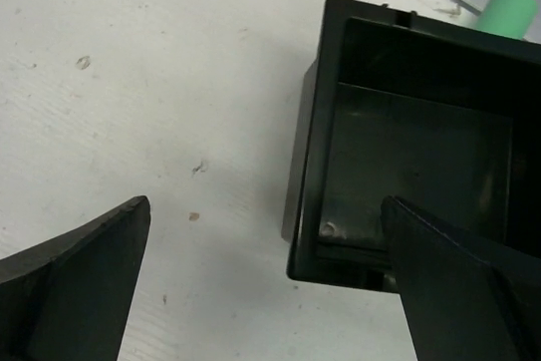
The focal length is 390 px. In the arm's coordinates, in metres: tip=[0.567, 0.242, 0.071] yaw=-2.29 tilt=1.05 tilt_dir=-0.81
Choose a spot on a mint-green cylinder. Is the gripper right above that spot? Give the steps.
Mint-green cylinder: at (511, 8)
Spot straight below the gripper: (249, 201)
Offset right in the picture: about 0.166 m
Offset up in the picture: about 0.124 m
Picture right, in the arm's axes = (cos(yaw), sin(yaw)) = (cos(-2.29), sin(-2.29)) = (-0.659, -0.752)
Picture up, in the arm's axes = (-sin(yaw), cos(yaw)) = (0.752, -0.659)
Move = offset right * picture right + offset up * picture up = 0.166 * (-0.659, -0.752) + 0.124 * (0.752, -0.659) = (-0.016, -0.207) m
Goal = tip + move = (0.567, 0.242) + (-0.016, -0.207) = (0.551, 0.035) m
Distance to move = sqrt((-0.016)^2 + (-0.207)^2) = 0.208 m
Lined up (within 0.02 m)? 0.208 >= 0.02, so no
